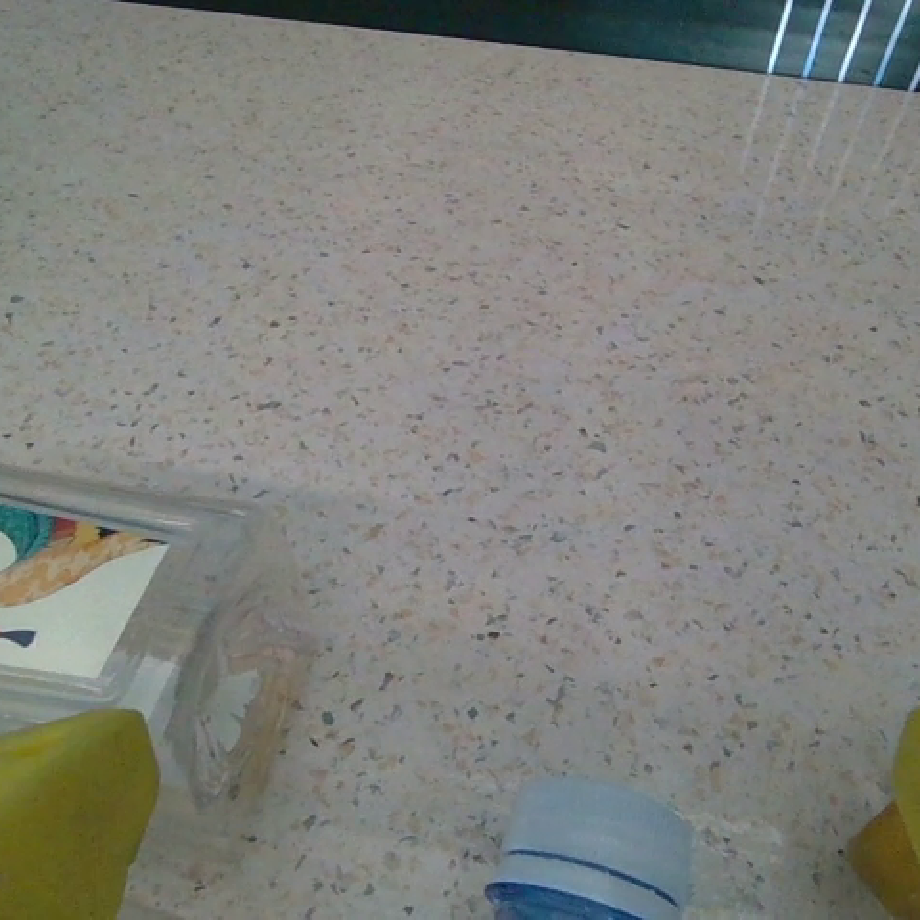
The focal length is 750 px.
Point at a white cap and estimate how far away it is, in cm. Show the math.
Pixel: (581, 838)
Edge pixels: (511, 822), (689, 867)
Size in pixels = √((689 − 511)² + (867 − 822)²) = 184 px
True size ≈ 3.1 cm
Distance from the camera = focal length × true size ÷ size in pixels = 750 × 3.1 ÷ 184 = 12.6 cm
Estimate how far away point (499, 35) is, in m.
0.40
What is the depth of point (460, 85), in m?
0.37
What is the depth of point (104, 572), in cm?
12.5
